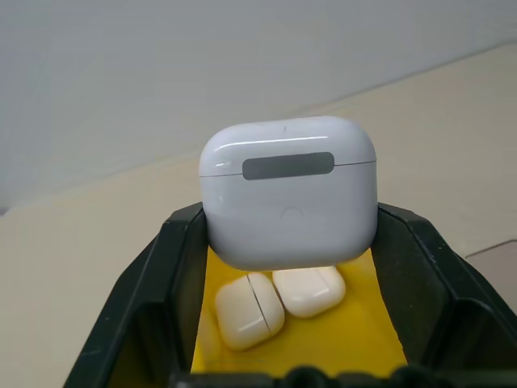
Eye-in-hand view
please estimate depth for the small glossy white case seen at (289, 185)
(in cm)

About 8.5cm.

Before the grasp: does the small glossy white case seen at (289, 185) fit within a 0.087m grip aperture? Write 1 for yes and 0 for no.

1

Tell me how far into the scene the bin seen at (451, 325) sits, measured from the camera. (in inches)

About 2.4in.

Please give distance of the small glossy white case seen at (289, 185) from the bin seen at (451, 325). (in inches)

About 1.9in.

